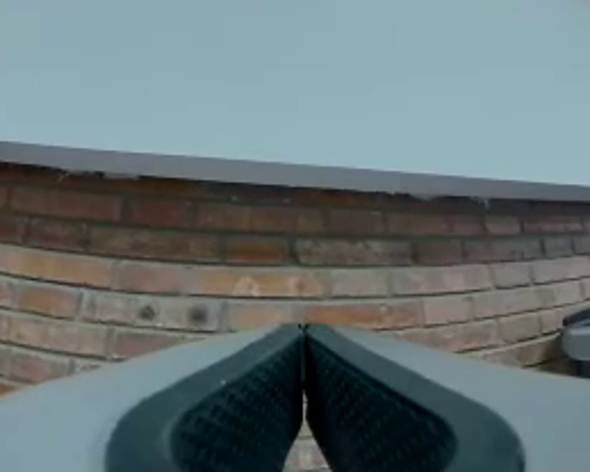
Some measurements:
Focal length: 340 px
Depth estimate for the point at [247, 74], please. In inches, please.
About 21.2 inches.
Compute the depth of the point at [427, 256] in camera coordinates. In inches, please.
About 26.7 inches.
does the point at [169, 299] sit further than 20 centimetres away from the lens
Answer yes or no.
Yes.
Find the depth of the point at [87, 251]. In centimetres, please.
About 56.3 centimetres.
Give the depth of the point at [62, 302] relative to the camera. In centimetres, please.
About 53.7 centimetres.
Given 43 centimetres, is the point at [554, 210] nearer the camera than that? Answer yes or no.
No.
